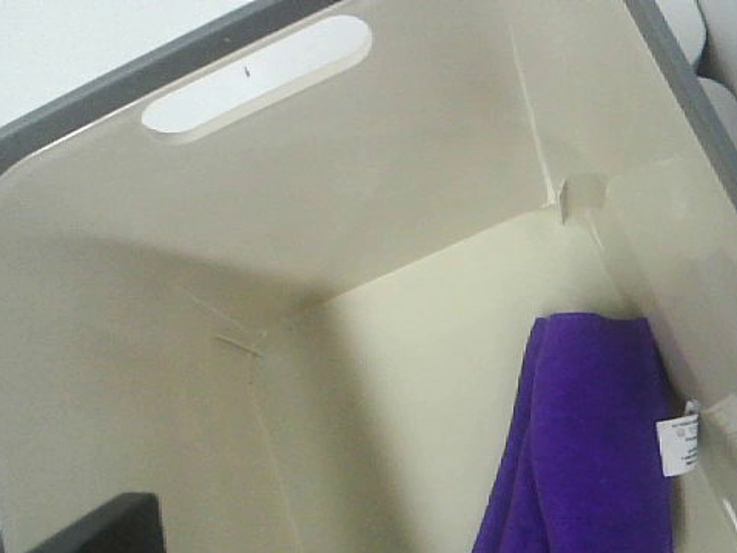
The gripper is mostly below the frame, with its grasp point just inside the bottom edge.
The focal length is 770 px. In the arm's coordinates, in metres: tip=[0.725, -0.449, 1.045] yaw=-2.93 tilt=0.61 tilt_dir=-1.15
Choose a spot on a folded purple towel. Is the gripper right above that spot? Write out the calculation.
Folded purple towel: at (580, 501)
Where the gripper would land: (526, 532)
Offset right in the image ≈ 0.025 m
Offset up in the image ≈ 0.014 m
Image right, in the arm's axes = (cos(yaw), sin(yaw)) = (cos(-2.93), sin(-2.93)) = (-0.978, -0.210)
Image up, in the arm's axes = (-sin(yaw), cos(yaw)) = (0.210, -0.978)
Move = offset right × image right + offset up × image up = 0.025 × (-0.978, -0.210) + 0.014 × (0.210, -0.978) = (-0.022, -0.019) m
Goal = tip + move = (0.725, -0.449) + (-0.022, -0.019) = (0.703, -0.468) m
Length of the move = √((-0.022)² + (-0.019)²) = 0.029 m
Lined up (within 0.02 m)? 0.029 ≥ 0.02, so no
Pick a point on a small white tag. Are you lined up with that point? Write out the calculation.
Small white tag: at (679, 444)
Where the gripper would land: (526, 532)
Offset right in the image ≈ 0.072 m
Offset up in the image ≈ 0.040 m
Image right, in the arm's axes = (cos(yaw), sin(yaw)) = (cos(-2.93), sin(-2.93)) = (-0.978, -0.210)
Image up, in the arm's axes = (-sin(yaw), cos(yaw)) = (0.210, -0.978)
Move = offset right × image right + offset up × image up = 0.072 × (-0.978, -0.210) + 0.040 × (0.210, -0.978) = (-0.062, -0.054) m
Goal = tip + move = (0.725, -0.449) + (-0.062, -0.054) = (0.663, -0.503) m
Length of the move = √((-0.062)² + (-0.054)²) = 0.082 m
Lined up (within 0.02 m)? 0.082 ≥ 0.02, so no
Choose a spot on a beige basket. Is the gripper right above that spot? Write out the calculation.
Beige basket: at (281, 231)
Where the gripper would land: (526, 532)
Offset right in the image ≈ -0.108 m
Offset up in the image ≈ 0.136 m
Image right, in the arm's axes = (cos(yaw), sin(yaw)) = (cos(-2.93), sin(-2.93)) = (-0.978, -0.210)
Image up, in the arm's axes = (-sin(yaw), cos(yaw)) = (0.210, -0.978)
Move = offset right × image right + offset up × image up = -0.108 × (-0.978, -0.210) + 0.136 × (0.210, -0.978) = (0.134, -0.110) m
Goal = tip + move = (0.725, -0.449) + (0.134, -0.110) = (0.859, -0.559) m
Length of the move = √(0.134² + (-0.110)²) = 0.173 m
Lined up (within 0.02 m)? 0.173 ≥ 0.02, so no
